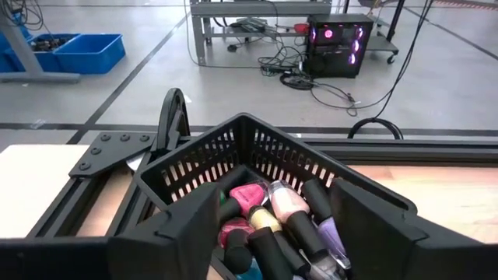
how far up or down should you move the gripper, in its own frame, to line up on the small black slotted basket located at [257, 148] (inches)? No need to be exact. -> Move the gripper 1 in down.
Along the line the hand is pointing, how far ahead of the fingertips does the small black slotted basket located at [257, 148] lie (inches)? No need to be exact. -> Close to 5 in.
